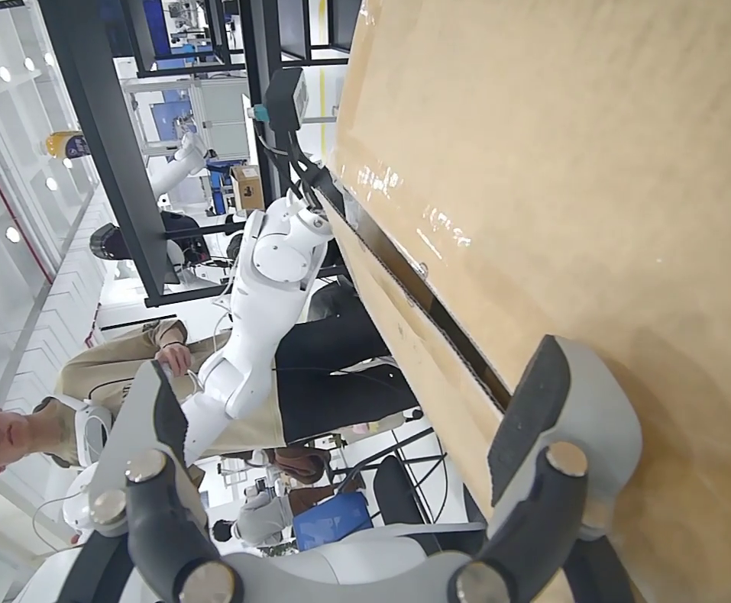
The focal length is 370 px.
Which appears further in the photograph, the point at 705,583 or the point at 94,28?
the point at 94,28

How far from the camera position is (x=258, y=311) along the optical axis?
20.86 inches

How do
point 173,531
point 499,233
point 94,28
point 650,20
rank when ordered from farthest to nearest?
point 94,28, point 499,233, point 650,20, point 173,531

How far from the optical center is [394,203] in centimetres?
20.2

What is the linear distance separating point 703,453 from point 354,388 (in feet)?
2.420

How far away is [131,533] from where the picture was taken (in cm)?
6.4

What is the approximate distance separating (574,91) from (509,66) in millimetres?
32

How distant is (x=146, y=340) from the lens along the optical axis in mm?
1021

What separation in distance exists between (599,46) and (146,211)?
0.952 m

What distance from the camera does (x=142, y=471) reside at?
7.2 cm

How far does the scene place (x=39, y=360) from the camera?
395.4 centimetres

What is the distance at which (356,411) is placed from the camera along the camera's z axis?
2.588 ft

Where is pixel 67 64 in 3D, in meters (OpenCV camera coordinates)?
(-0.484, -0.385, 0.578)

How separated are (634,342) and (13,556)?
5.276 metres

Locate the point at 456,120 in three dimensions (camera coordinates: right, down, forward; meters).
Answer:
(0.036, -0.072, 0.151)

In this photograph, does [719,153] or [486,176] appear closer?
[719,153]

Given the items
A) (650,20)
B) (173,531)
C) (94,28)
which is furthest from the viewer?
(94,28)

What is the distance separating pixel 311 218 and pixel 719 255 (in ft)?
1.335

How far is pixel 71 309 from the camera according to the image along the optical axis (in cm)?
435.2

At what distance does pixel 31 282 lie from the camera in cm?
457.1

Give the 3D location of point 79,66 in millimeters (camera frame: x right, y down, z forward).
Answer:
(-482, -397, 602)

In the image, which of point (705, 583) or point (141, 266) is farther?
point (141, 266)

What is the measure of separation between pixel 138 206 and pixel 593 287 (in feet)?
2.986
